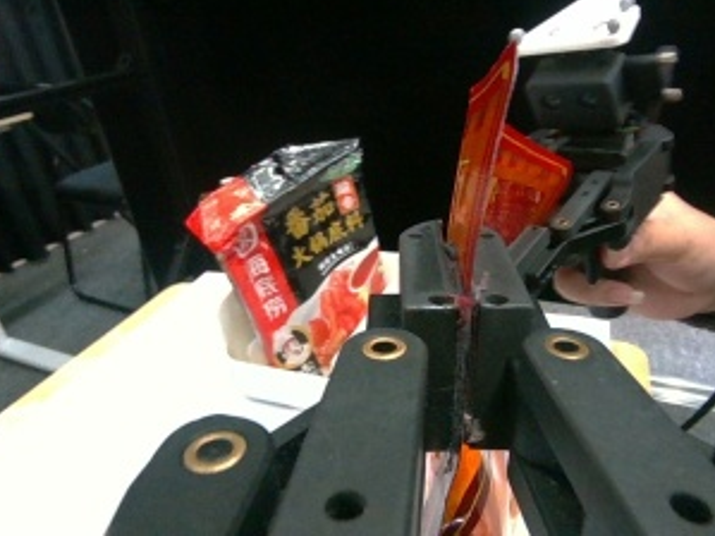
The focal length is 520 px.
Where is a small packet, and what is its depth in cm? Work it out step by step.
Pixel: (283, 223)
Edge pixels: (241, 298), (371, 220)
Size in the image = sqrt((371 - 241)^2 + (298 - 220)^2) = 152 px
Real size: about 13.0 cm
Distance from the camera = focal length * real size / size in the image = 520 * 13.0 / 152 = 44.5 cm
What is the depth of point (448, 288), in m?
0.087
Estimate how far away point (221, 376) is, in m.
0.504
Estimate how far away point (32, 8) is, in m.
2.102
